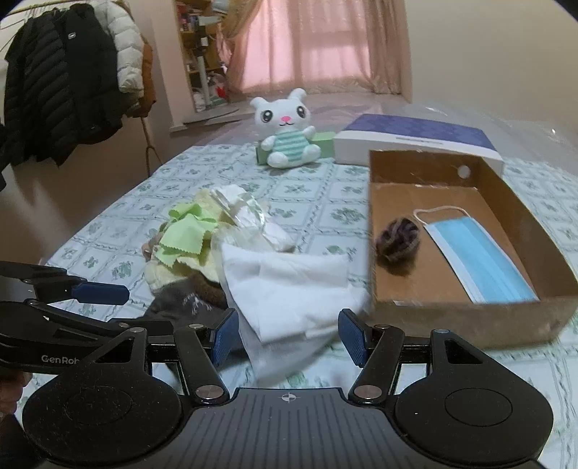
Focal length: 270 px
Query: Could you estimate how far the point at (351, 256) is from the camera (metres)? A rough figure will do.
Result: ~0.32 metres
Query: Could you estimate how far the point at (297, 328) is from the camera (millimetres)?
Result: ~197 millimetres
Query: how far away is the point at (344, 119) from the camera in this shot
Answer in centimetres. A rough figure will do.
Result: ~88 centimetres
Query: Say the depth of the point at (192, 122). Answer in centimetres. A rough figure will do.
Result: ~148 centimetres
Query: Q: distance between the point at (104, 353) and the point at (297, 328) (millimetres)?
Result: ~148 millimetres
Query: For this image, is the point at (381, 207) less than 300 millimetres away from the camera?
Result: no
